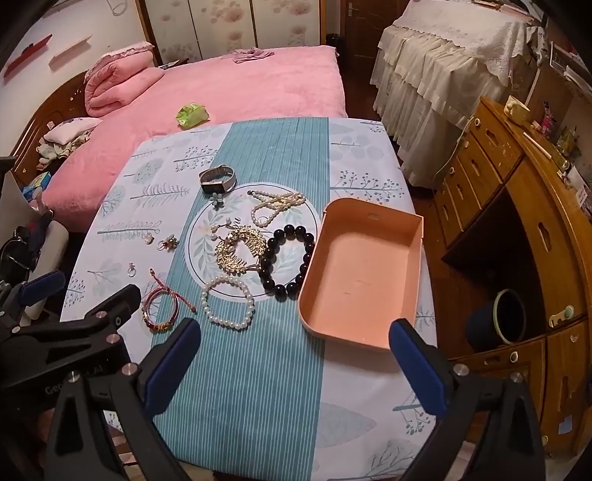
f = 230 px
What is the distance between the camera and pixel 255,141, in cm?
about 45.2 centimeters

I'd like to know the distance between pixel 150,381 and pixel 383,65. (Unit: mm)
about 2216 millimeters

